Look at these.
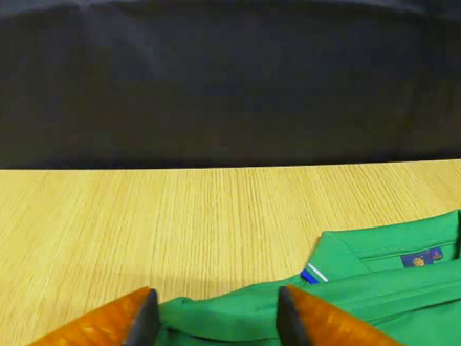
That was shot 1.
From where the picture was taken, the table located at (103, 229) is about 256 millimetres away.
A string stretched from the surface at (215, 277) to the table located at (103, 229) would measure 104 millimetres.
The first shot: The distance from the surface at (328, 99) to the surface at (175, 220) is 178 millimetres.
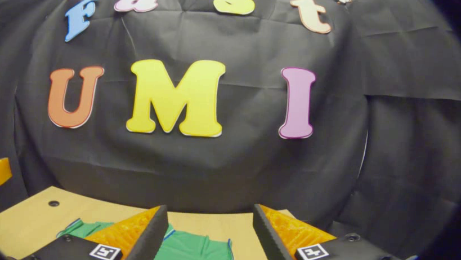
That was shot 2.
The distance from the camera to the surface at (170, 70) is 610 millimetres.
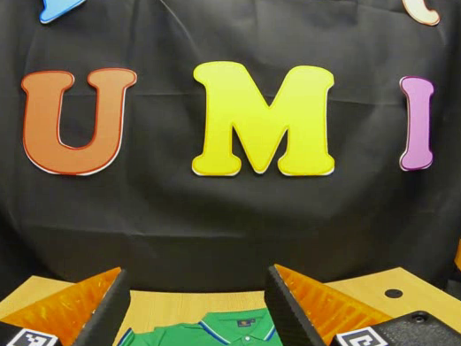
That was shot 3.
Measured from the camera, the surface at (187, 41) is 394 millimetres away.
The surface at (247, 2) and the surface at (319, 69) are 180 millimetres apart.
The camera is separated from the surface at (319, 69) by 431 millimetres.
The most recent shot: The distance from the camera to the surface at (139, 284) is 432 millimetres.
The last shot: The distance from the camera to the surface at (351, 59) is 438 millimetres.
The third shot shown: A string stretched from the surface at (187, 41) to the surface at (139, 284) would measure 462 millimetres.
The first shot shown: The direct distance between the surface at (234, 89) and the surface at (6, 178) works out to 265 millimetres.
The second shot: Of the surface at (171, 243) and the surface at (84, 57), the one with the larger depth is the surface at (84, 57).
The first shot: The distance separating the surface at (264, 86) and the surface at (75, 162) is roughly 203 millimetres.
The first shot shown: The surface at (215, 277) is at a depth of 219 millimetres.
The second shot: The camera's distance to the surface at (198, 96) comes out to 623 millimetres.
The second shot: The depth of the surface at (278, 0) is 705 millimetres.
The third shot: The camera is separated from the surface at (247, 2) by 400 millimetres.
